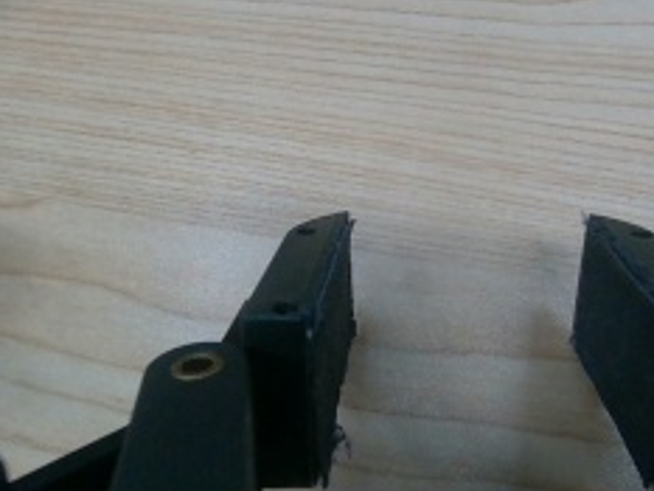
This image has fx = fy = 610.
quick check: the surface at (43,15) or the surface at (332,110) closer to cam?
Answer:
The surface at (332,110).
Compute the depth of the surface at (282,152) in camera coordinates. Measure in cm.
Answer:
About 13.7 centimeters.
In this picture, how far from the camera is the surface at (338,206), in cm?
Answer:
About 12.9 centimeters.
